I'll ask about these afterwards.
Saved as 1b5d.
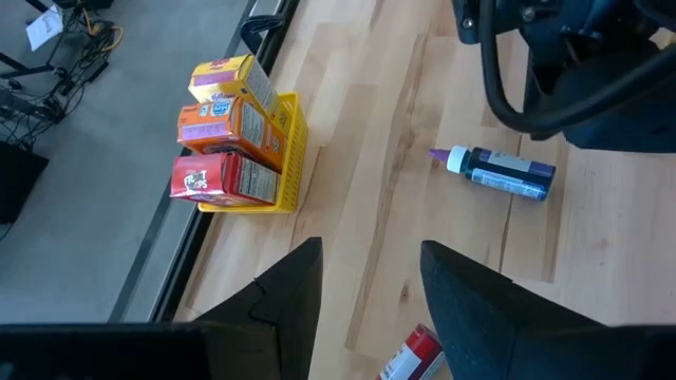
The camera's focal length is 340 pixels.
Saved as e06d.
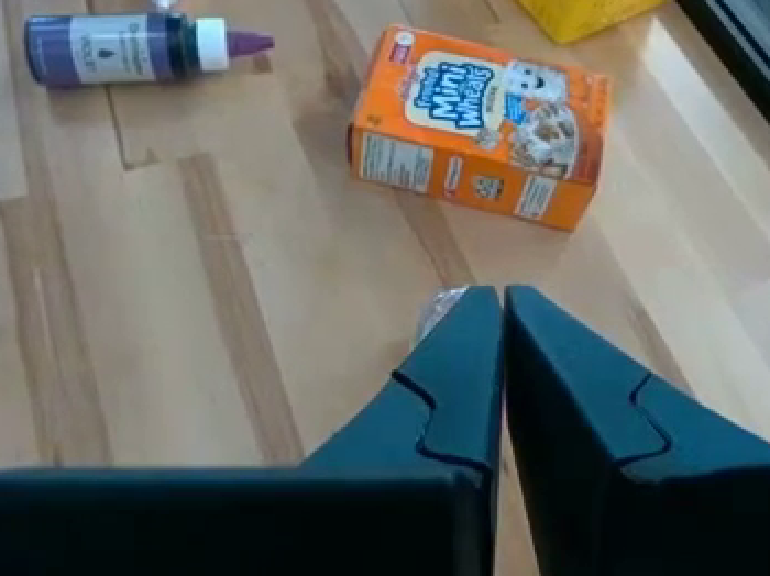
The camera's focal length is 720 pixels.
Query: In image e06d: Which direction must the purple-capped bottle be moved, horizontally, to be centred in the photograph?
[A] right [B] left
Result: [A]
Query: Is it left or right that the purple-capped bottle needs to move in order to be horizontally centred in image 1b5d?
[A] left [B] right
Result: [A]
